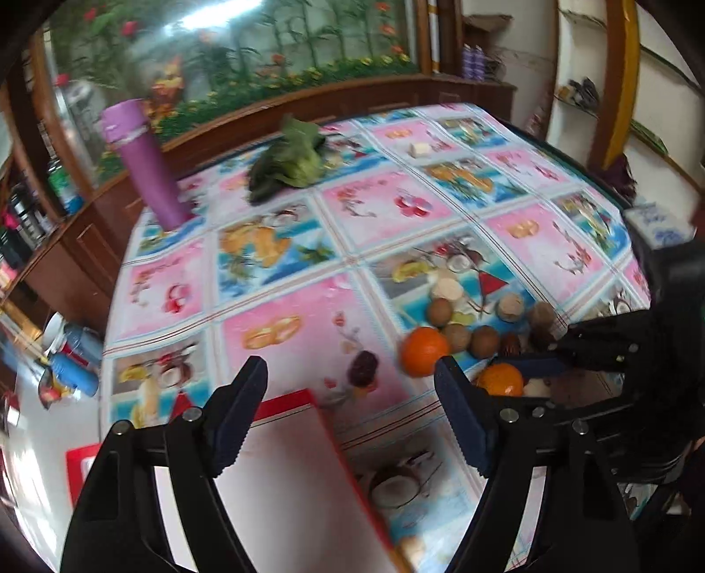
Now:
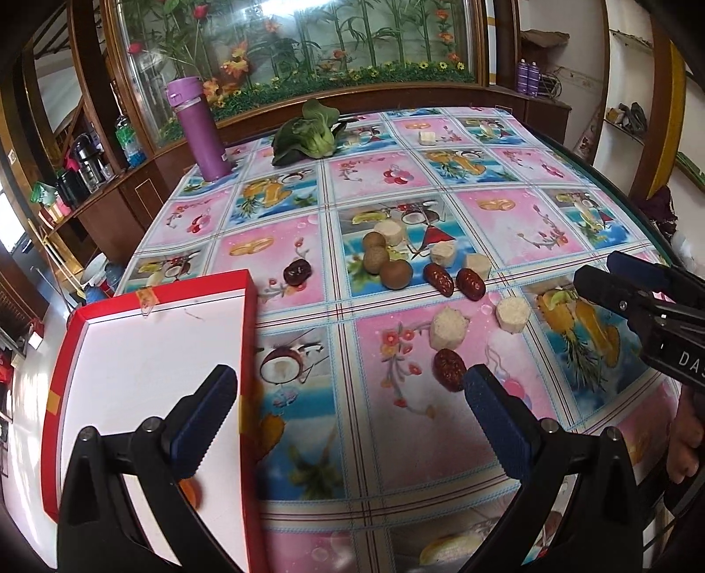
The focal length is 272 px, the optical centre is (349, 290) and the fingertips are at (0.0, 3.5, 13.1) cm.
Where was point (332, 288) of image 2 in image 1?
[411, 379]
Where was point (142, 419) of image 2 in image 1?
out of view
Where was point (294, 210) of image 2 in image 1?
[309, 269]
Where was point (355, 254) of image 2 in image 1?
[418, 325]
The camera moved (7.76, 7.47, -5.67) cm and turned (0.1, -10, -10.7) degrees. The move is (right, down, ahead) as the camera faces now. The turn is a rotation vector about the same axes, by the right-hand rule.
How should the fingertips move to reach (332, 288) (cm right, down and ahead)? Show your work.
Match in image 1: (411, 379)
Lens distortion: small
Corrected for the turn = (411, 379) rotated by (-0.1, 10, 10.7) degrees = (444, 399)
Shift in x = 444 - 332 = 112 px
Pixels from centre = 444 - 349 = 95 px
Depth = (focal length · move right - pixels from centre · move ahead) / shift = (272 · 7.76 - 95 · (-5.67)) / 112 = (2110.72 - (-538.65)) / 112 = 2649.37 / 112 = 23.7 cm
Right of the camera = (x - centre x) · depth / focal length = (332 - 349) · 23.7 / 272 = -1.5 cm
Down from the camera = (y - centre y) · depth / focal length = (288 - 290) · 23.7 / 272 = -0.2 cm
Offset = (right, down, depth) - fingertips = (-1.5, -0.2, 23.7) - (0.0, 3.5, 13.1) = (-1.5, -3.7, 10.6) cm
Between the fingers? no
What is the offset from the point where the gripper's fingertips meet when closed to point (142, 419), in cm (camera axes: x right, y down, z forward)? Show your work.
Match in image 1: out of view, so can't triangulate
Depth ≈ 15.4 cm
Right of the camera ≈ -16.9 cm
Down from the camera ≈ 10.5 cm
Offset = (right, down, depth) - fingertips = (-16.9, 10.5, 15.4) - (0.0, 3.5, 13.1) = (-16.9, 7.0, 2.3) cm
Between the fingers? no
